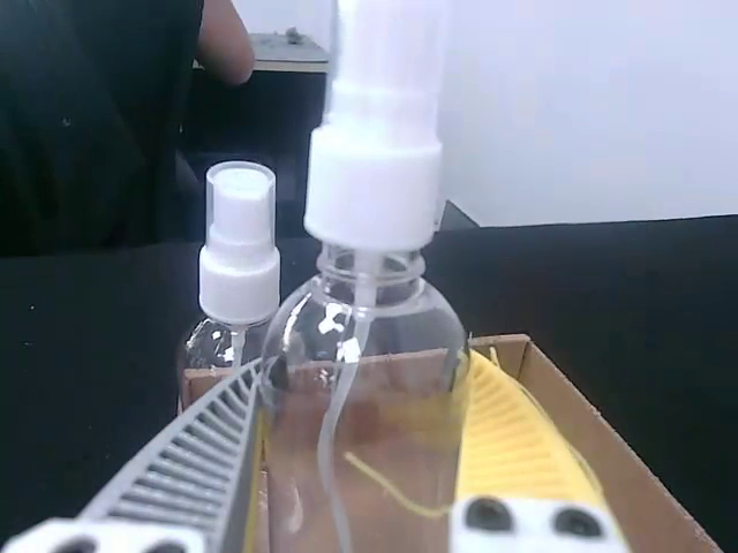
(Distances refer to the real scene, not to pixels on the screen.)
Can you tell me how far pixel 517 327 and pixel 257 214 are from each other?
267mm

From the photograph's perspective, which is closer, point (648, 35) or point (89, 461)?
point (89, 461)

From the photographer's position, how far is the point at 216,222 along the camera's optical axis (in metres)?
0.139

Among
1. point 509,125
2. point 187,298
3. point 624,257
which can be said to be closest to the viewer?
point 187,298

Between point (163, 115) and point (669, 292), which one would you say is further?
point (163, 115)

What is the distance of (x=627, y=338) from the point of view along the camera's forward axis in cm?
36.3

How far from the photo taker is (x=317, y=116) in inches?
63.20

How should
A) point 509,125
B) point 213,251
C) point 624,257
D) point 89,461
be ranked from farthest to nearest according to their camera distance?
1. point 509,125
2. point 624,257
3. point 89,461
4. point 213,251

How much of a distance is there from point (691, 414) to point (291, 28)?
1.689 meters

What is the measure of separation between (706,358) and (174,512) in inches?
14.84

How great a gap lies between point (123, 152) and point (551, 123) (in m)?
0.707

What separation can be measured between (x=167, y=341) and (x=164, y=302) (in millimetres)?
45

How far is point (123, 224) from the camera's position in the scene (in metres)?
0.587

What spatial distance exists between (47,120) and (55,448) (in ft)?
1.230

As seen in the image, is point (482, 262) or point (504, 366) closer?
point (504, 366)

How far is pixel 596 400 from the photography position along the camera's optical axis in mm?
303

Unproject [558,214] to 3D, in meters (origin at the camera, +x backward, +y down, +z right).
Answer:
(-0.923, -0.098, 0.356)

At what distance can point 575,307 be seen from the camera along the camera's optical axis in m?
0.393

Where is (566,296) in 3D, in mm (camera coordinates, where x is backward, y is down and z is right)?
(-405, 20, 162)

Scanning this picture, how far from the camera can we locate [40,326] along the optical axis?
31.3 centimetres

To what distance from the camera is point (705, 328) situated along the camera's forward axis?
38.2cm

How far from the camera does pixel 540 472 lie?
87 millimetres

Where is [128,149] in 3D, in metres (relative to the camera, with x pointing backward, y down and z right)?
(-0.555, -0.128, -0.240)
